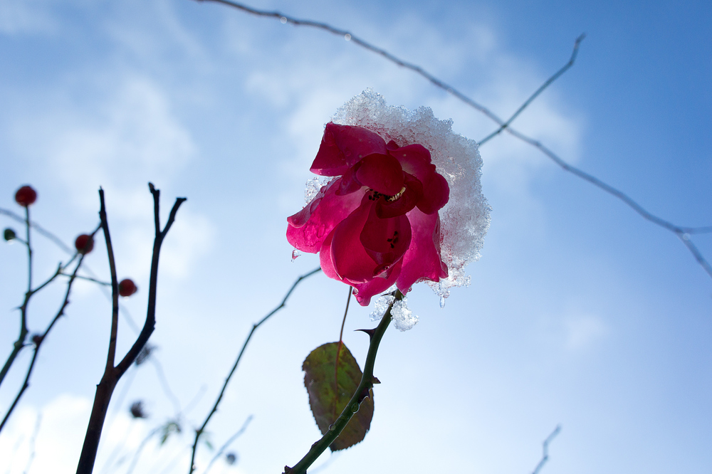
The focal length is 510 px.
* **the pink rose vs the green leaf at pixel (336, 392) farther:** The green leaf
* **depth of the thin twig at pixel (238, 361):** 21.9cm
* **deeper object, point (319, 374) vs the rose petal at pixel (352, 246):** Point (319, 374)
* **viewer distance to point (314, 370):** 22.3cm
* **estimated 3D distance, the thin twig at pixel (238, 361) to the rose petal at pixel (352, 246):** 7.9cm
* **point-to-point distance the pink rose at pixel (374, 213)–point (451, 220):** 2.9cm
